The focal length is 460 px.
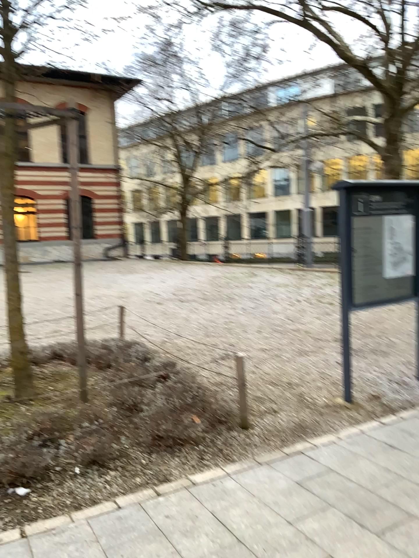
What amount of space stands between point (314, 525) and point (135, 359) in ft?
8.91

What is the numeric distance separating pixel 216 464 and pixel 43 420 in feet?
4.31

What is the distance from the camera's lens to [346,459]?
121 inches

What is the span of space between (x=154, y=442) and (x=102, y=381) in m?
0.99

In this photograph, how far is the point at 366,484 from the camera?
276cm

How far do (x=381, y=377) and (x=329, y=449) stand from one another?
1733mm

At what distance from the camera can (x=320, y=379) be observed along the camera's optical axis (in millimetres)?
4727

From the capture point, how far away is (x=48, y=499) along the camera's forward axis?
8.73ft

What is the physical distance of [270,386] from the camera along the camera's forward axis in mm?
4652

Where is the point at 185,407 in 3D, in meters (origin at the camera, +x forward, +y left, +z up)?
(3.81, 0.19, -1.11)

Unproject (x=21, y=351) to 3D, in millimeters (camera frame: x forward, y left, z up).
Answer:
(4082, 1648, -689)

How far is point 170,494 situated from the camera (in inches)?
106

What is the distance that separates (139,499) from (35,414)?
3.97ft

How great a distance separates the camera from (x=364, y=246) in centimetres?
419

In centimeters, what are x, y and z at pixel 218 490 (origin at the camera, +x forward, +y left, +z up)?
(272, -6, -128)

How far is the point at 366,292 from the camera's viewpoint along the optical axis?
13.8 feet

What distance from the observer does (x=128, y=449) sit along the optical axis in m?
3.17
